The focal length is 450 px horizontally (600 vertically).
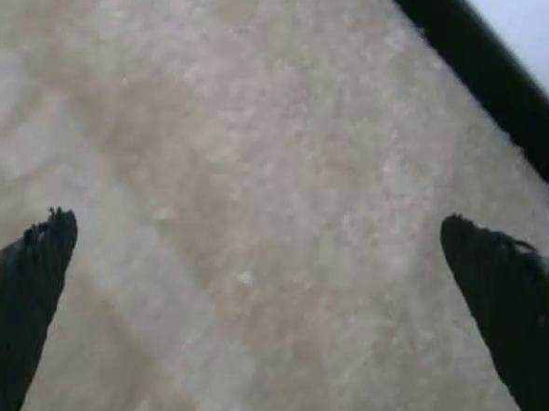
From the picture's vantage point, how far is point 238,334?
11.30 inches

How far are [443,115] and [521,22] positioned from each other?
96 mm

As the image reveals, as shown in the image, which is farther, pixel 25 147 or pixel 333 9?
pixel 333 9

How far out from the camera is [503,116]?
0.52 meters

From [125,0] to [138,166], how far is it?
0.361 ft

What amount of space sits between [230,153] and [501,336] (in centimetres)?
25.3

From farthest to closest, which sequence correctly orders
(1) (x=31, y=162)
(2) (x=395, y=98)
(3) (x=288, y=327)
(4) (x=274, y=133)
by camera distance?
(2) (x=395, y=98) > (4) (x=274, y=133) > (3) (x=288, y=327) > (1) (x=31, y=162)

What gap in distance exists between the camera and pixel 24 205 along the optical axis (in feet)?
0.82

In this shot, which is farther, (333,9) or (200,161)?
(333,9)

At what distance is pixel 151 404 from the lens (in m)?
0.24

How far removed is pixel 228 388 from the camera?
27.0 centimetres

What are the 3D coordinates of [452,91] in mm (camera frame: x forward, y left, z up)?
(520, -191, 93)

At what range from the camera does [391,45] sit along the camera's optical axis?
1.639 feet

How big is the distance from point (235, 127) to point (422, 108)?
0.741ft

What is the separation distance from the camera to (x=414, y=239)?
39.9 cm

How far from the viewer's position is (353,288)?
34.4 centimetres

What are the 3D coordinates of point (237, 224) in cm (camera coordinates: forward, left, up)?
(31.9, 2.7, -1.0)

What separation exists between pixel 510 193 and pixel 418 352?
0.717 ft

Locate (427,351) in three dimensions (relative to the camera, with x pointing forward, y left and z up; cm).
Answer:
(35.6, -11.5, -8.4)

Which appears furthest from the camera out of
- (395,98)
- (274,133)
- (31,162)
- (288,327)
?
(395,98)

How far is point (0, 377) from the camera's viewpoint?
0.08 meters

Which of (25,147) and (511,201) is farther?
(511,201)

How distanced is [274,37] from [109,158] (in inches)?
7.41
